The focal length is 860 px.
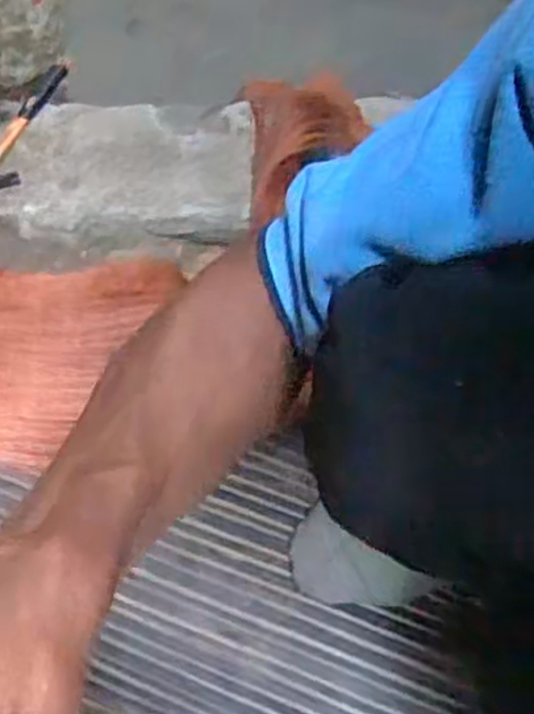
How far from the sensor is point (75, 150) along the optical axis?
1211mm

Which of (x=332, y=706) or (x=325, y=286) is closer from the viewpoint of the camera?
(x=325, y=286)

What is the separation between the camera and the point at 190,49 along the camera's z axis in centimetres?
192.7

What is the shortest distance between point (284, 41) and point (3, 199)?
1.073m

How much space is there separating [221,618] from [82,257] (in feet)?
2.052

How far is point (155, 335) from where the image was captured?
371 millimetres

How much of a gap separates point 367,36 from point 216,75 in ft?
1.174

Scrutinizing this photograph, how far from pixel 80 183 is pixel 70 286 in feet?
1.573

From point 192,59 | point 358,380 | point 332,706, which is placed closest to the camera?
point 358,380

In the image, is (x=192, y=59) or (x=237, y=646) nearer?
(x=237, y=646)

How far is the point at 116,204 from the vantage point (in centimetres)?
118.1

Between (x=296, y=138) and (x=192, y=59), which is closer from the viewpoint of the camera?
(x=296, y=138)

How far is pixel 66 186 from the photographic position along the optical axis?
1181 mm

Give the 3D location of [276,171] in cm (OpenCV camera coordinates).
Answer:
(1.3, -25.4, 118.0)

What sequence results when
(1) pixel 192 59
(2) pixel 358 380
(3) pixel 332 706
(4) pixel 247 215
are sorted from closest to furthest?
(2) pixel 358 380
(3) pixel 332 706
(4) pixel 247 215
(1) pixel 192 59

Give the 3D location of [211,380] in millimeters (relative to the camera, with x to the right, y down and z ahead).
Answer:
(-24, 10, 364)

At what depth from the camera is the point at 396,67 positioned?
1.885m

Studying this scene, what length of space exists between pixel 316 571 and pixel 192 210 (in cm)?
65.7

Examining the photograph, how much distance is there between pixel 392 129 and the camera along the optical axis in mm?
371

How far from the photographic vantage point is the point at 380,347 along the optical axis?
1.113 feet

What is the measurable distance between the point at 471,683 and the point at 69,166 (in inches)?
34.03

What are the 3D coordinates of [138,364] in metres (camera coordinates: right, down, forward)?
(-0.053, 0.003, 0.355)

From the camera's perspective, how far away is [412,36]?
1974mm
